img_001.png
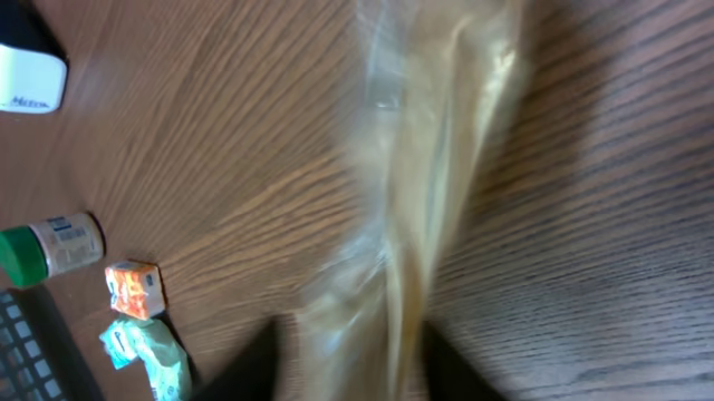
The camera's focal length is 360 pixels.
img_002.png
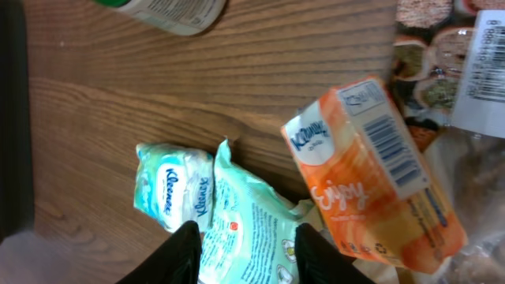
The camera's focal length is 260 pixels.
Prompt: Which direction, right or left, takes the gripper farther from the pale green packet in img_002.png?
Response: right

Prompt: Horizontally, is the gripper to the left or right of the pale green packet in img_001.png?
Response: right

